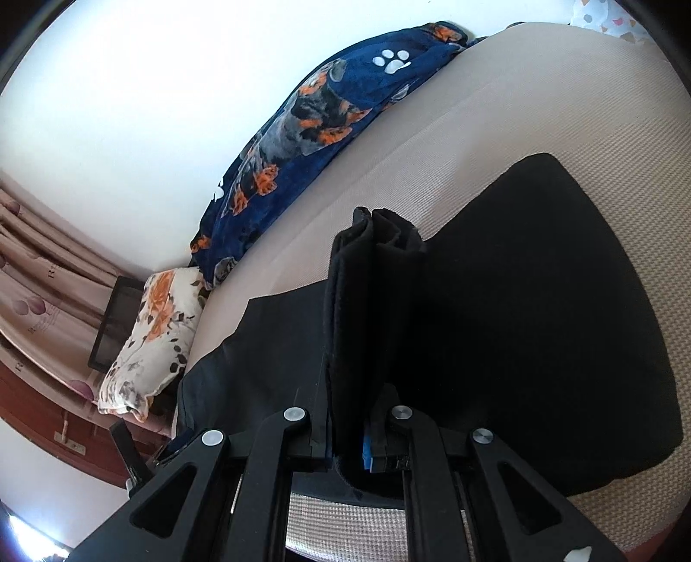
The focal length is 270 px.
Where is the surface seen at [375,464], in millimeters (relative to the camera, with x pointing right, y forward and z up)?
(9, 66, -51)

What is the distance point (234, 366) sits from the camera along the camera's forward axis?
1.018ft

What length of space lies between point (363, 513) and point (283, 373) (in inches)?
5.78

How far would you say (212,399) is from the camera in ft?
1.077

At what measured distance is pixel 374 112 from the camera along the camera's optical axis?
40.7 cm

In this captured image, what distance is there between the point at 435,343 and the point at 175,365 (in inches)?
30.74

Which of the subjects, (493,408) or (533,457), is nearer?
(533,457)

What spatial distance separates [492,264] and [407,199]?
0.431ft

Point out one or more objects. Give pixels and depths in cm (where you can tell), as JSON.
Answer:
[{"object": "wide dark sheet", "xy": [539, 324], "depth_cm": 9.9}, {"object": "pants", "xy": [371, 311]}]

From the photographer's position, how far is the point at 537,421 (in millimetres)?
82

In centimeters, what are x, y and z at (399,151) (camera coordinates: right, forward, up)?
(6.9, 29.4, 17.7)

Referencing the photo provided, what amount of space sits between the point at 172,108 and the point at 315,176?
482 millimetres

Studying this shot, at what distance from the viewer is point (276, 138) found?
450 mm

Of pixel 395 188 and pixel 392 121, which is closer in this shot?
pixel 395 188

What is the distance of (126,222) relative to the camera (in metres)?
0.757

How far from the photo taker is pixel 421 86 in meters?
0.355

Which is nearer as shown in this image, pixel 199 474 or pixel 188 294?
pixel 199 474

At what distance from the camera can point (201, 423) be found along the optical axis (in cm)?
33.5
